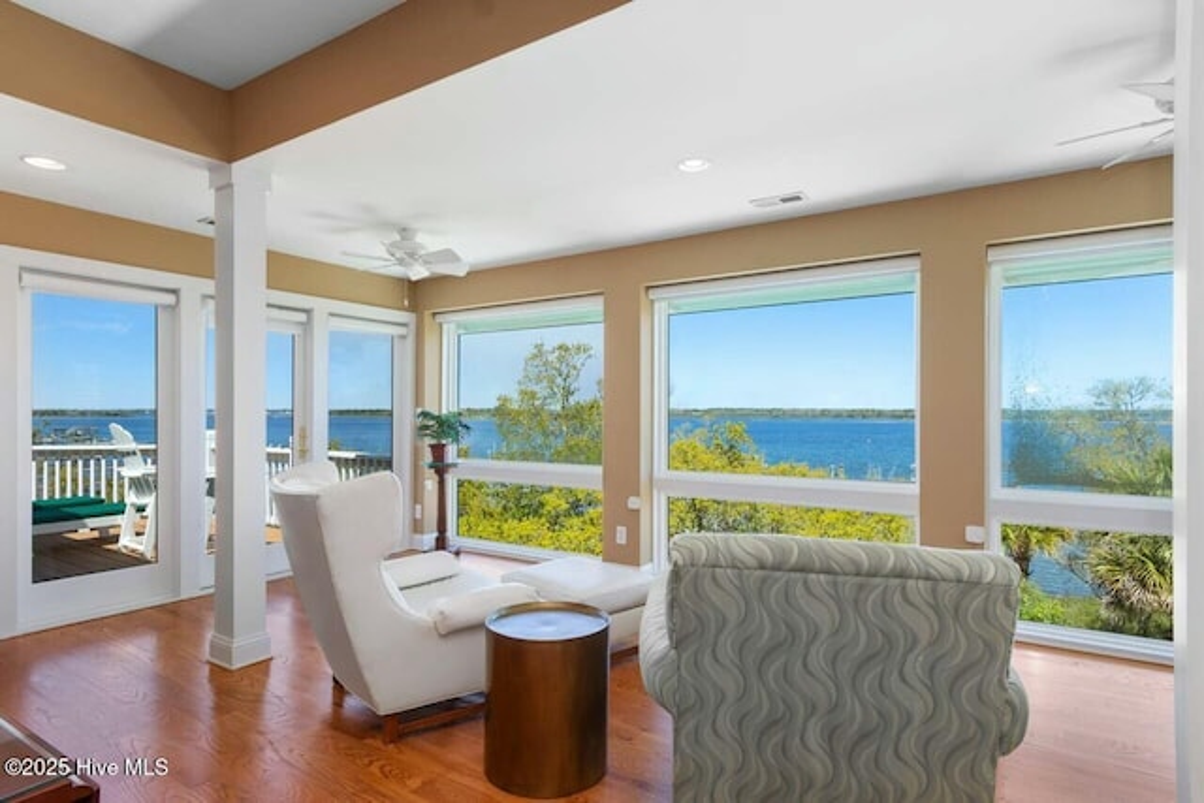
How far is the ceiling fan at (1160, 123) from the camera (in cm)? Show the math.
Edges: (1058, 145), (1173, 77)
Real size ≈ 42.5 cm
Apparent size = √((1173 - 1058)² + (145 - 77)²) = 134 px
Focal length ≈ 680 px
Distance = focal length × real size / apparent size = 680 × 42.5 / 134 = 215.7 cm
